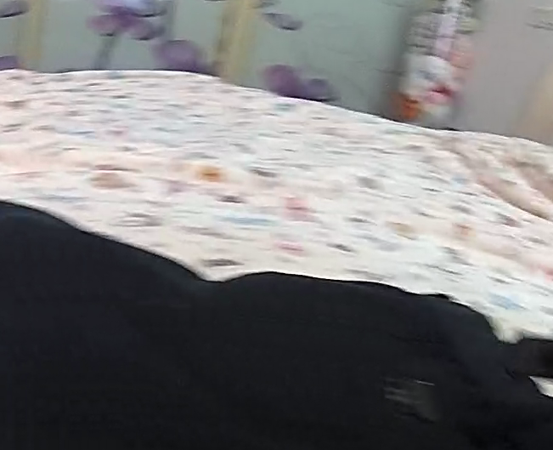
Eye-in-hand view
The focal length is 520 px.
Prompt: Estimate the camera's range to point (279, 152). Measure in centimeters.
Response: 82.7

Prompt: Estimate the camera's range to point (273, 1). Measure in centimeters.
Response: 214.0

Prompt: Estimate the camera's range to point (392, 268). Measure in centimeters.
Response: 46.1

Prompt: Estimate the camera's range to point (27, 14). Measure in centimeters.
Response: 190.7

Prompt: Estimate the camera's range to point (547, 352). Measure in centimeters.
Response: 18.6

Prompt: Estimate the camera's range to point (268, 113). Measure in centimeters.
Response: 116.0

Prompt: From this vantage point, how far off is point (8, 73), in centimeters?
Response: 105.1

